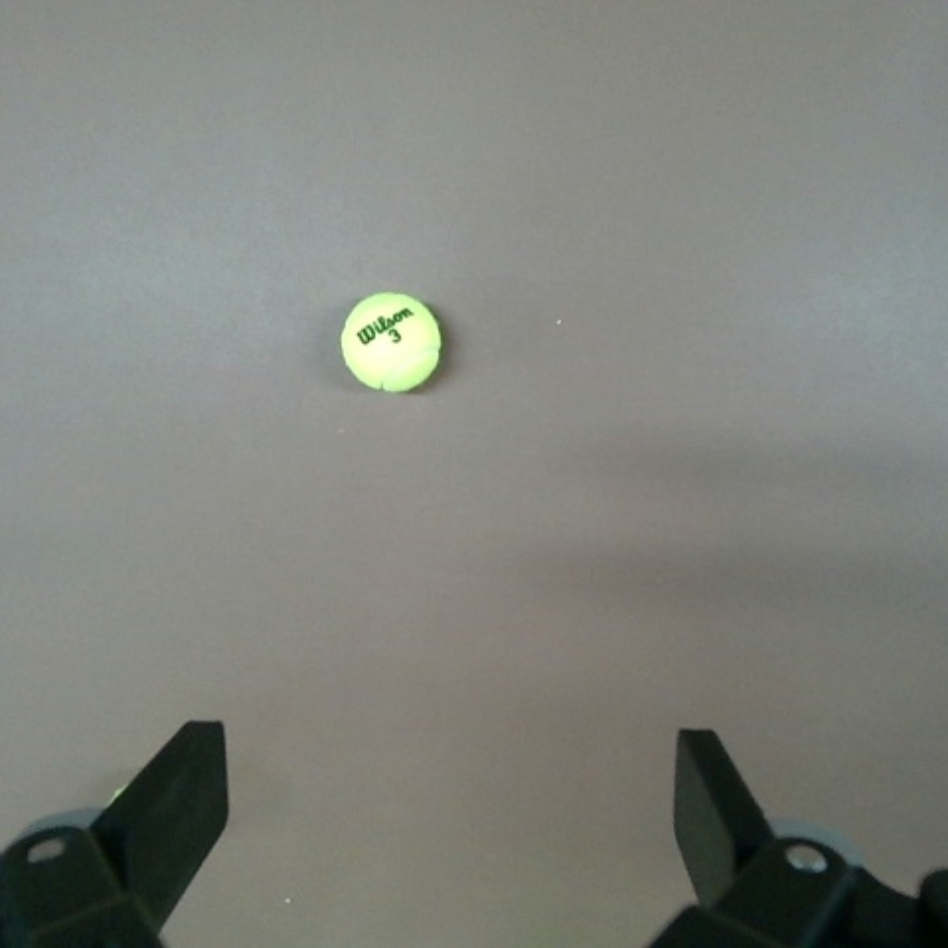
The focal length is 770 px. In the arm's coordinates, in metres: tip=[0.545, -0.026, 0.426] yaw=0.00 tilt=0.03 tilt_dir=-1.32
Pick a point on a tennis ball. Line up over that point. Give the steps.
Tennis ball: at (390, 340)
Spot straight below the gripper: (482, 496)
Error right in the image ≈ -0.058 m
Error up in the image ≈ 0.115 m
Image right, in the arm's axes = (cos(yaw), sin(yaw)) = (cos(0.00), sin(0.00)) = (1.000, 0.000)
Image up, in the arm's axes = (-sin(yaw), cos(yaw)) = (0.000, 1.000)
Move = error right · image right + error up · image up = -0.058 · (1.000, 0.000) + 0.115 · (0.000, 1.000) = (-0.058, 0.115) m
Target = tip + move = (0.545, -0.026) + (-0.058, 0.115) = (0.487, 0.089) m
Distance to move = √((-0.058)² + 0.115²) = 0.129 m
Lined up before the move (within 0.02 m)? 0.129 ≥ 0.02, so no
